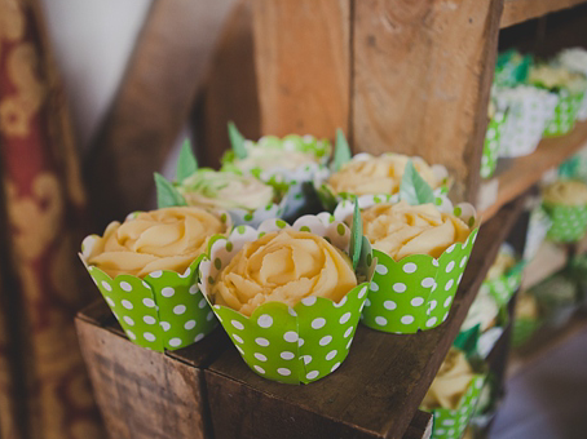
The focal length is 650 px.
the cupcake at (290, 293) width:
7.4 centimetres
